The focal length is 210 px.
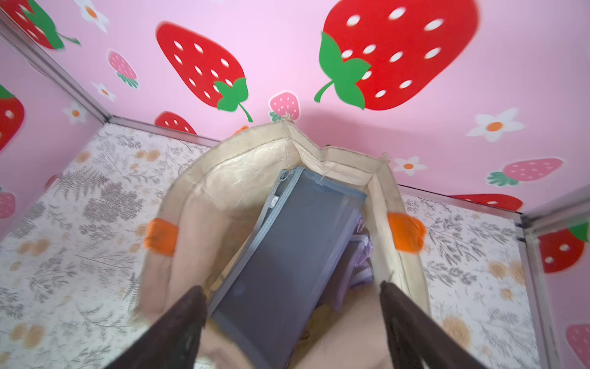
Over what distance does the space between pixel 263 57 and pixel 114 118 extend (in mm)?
623

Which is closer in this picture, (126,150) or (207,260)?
(207,260)

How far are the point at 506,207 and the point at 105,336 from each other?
2.765ft

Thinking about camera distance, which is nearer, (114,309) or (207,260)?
(207,260)

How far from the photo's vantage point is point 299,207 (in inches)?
12.45

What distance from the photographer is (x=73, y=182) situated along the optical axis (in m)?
0.558

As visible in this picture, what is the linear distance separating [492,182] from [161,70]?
2.355 feet

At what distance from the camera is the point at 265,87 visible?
39.9 cm

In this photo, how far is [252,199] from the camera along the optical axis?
1.278 ft

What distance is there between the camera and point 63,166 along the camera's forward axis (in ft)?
1.950

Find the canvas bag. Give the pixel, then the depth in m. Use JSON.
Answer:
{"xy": [245, 160], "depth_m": 0.313}

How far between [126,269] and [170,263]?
1.033 ft

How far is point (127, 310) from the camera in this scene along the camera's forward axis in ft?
1.327

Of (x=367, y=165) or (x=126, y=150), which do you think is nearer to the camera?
(x=367, y=165)

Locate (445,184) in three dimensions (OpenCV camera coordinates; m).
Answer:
(0.334, 0.006, 0.448)

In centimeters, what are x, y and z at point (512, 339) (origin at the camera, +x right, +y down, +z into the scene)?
(36.3, 24.3, 33.9)

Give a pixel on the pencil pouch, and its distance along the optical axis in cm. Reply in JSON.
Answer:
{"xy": [287, 256], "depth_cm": 29.6}

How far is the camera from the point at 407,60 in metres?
0.282

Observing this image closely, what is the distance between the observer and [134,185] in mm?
538
